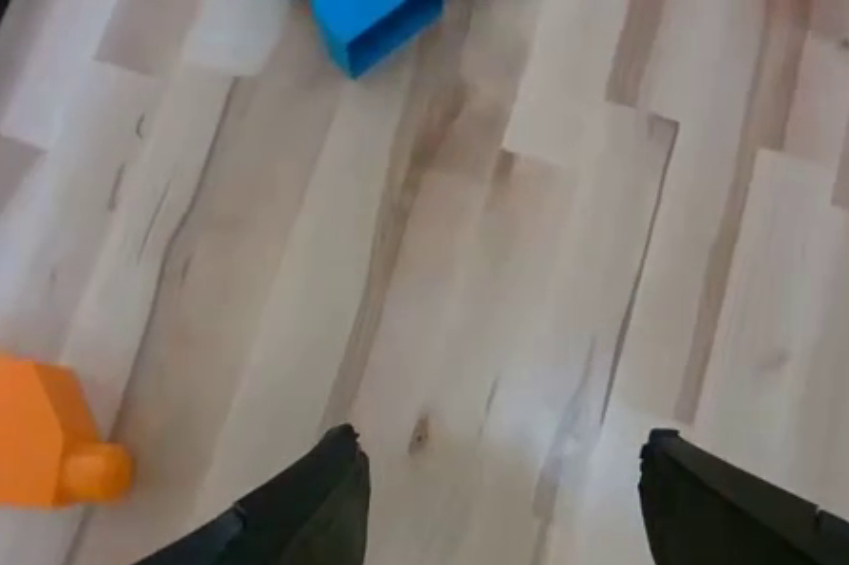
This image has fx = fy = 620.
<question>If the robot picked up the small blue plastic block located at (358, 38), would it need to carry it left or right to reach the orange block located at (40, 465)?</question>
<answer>left</answer>
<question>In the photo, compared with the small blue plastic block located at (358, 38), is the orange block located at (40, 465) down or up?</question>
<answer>down</answer>
